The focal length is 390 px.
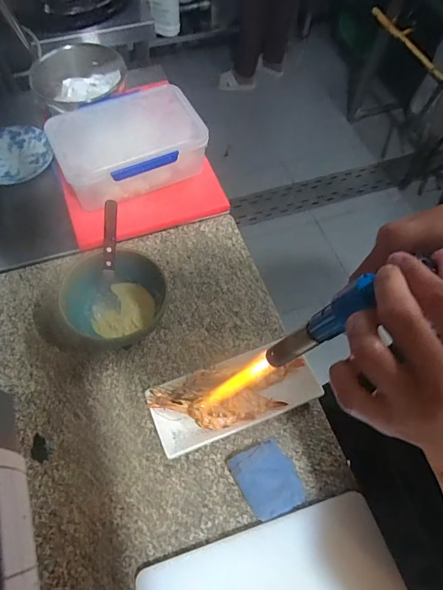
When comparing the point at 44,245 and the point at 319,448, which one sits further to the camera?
the point at 44,245

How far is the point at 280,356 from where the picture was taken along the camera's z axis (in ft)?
1.219

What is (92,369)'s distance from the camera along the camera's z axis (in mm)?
583

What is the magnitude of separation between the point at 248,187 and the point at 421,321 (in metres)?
2.150

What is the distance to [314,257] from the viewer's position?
181.3 cm

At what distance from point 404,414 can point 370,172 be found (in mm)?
2220

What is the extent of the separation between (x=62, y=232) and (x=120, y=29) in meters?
0.620

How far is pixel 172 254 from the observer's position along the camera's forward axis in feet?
2.288

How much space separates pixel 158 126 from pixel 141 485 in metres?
0.578

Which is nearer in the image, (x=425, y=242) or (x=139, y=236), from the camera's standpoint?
(x=425, y=242)

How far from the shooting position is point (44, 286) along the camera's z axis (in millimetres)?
654

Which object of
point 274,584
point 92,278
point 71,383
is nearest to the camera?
point 274,584

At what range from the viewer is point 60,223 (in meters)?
0.797

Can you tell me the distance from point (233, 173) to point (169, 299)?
1729 millimetres

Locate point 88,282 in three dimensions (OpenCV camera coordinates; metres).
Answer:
(-0.218, -0.018, 0.634)

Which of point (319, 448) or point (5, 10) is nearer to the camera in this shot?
point (319, 448)

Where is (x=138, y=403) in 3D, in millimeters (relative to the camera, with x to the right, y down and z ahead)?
(-124, 163, 561)

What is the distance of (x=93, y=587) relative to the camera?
442 mm

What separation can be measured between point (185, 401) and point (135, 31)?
1012 mm

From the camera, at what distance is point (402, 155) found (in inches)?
89.97

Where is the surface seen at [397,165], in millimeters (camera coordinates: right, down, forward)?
(920, -670, 2207)

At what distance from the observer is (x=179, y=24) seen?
2324mm

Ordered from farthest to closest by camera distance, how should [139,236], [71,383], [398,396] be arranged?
[139,236]
[71,383]
[398,396]
